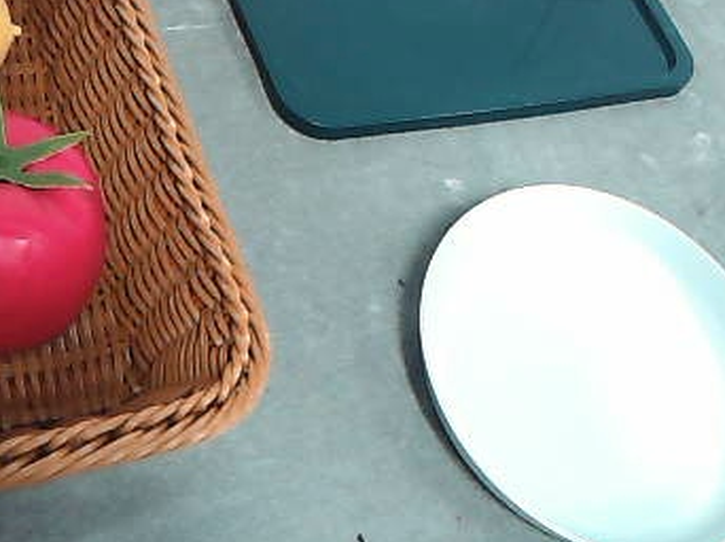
Prompt: From the camera, how far is the spot at [238, 390]?
Response: I'd estimate 0.314 m.

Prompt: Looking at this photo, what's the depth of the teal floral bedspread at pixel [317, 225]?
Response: I can't find the teal floral bedspread in this picture.

